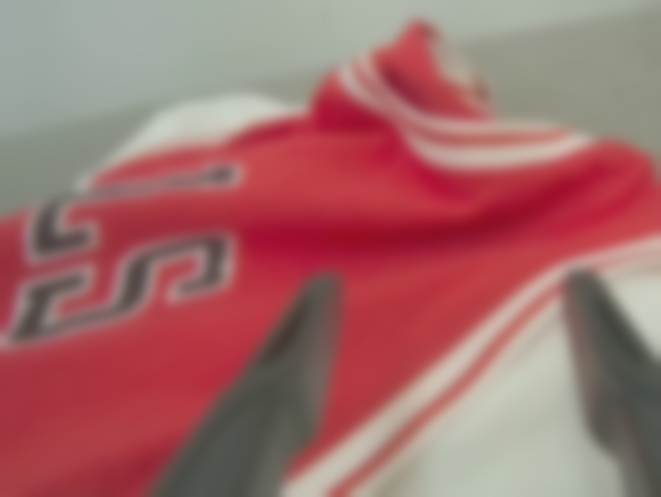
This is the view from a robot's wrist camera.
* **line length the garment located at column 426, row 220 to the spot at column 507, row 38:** 23 cm
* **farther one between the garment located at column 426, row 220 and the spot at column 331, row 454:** the garment located at column 426, row 220
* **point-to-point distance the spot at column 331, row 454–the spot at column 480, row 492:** 4 cm
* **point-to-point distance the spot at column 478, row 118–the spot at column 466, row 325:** 7 cm
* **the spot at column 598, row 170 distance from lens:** 18 cm
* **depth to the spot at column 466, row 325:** 15 cm
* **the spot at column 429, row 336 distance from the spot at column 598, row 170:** 8 cm
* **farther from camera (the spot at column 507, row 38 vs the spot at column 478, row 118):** the spot at column 507, row 38
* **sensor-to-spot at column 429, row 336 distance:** 16 cm
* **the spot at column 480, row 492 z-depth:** 13 cm
